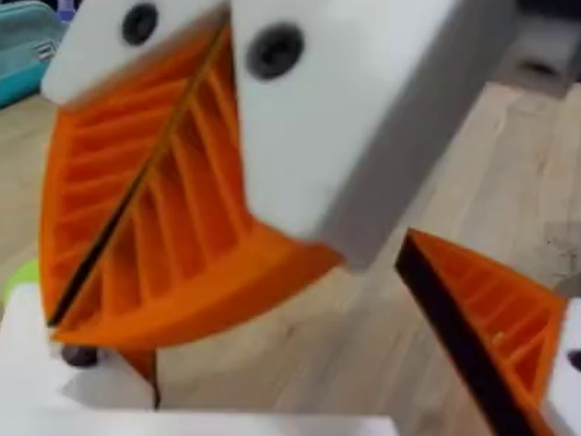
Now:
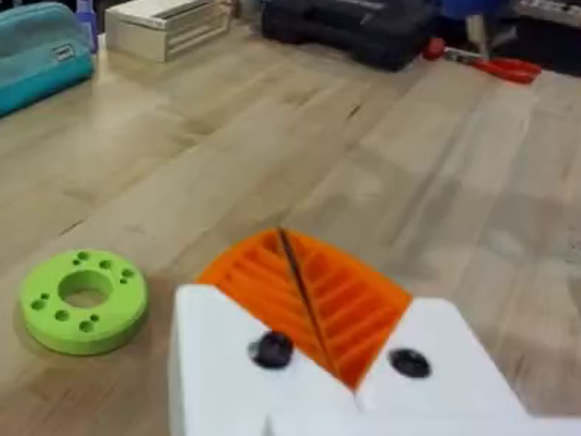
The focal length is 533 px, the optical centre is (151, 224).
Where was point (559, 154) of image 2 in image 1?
[534, 151]
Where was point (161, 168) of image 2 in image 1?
hidden
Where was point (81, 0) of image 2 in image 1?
out of view
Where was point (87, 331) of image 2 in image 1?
hidden
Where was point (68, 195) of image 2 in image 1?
hidden
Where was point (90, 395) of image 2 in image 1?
hidden
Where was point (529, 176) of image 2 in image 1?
[505, 173]
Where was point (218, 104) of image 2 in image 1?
hidden
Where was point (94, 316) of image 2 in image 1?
hidden
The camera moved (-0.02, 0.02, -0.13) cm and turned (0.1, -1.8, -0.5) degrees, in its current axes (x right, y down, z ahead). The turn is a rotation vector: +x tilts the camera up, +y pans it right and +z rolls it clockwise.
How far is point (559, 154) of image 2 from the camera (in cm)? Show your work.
In image 1: (534, 151)
Lens distortion: small
Without the rotation = (534, 151) rotated by (-0.1, 1.8, 0.5) degrees = (561, 154)
Disparity in x = 561 − 559 = 2 px, too small to triangulate
Depth by eye ≈ 59.8 cm
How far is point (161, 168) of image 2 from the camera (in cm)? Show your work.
In image 1: hidden, so can't triangulate
Depth by eye ≈ 54.8 cm
